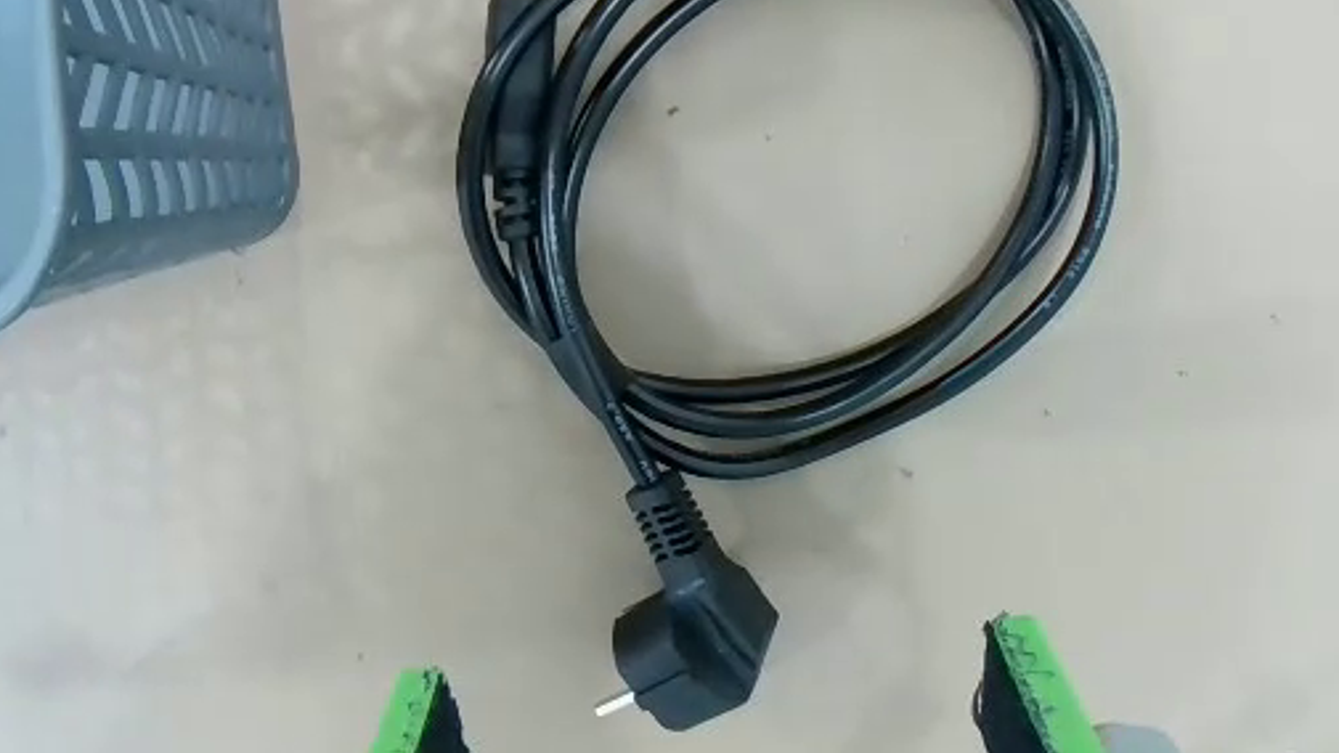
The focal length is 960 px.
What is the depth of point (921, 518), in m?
0.264
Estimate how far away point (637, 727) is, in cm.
27.0
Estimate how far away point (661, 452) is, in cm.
24.4
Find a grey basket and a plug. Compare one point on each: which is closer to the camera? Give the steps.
Grey basket: at (78, 88), depth ≈ 11.9 cm
Plug: at (693, 645), depth ≈ 23.2 cm
Comparison: 11.9 < 23.2
Closer to the camera: grey basket
